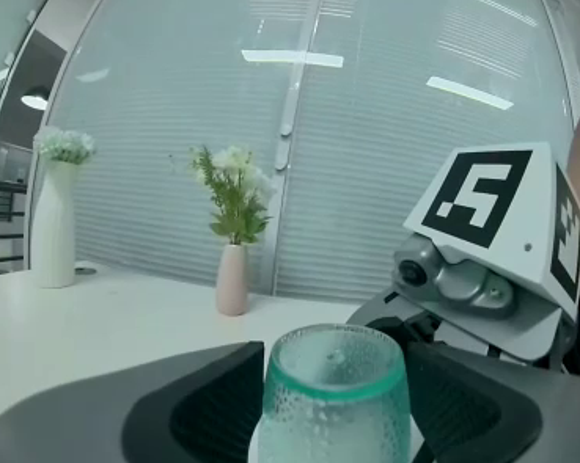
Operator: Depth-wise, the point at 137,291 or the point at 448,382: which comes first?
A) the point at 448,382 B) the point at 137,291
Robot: A
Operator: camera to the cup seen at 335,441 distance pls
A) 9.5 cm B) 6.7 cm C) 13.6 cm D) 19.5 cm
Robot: B
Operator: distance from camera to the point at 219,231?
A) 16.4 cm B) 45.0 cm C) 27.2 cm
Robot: B
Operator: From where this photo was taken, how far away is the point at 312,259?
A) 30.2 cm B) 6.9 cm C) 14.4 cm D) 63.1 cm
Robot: D
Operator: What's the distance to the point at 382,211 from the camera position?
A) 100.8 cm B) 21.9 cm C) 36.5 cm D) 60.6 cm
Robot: D
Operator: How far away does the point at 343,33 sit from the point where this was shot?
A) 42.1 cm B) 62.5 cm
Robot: B
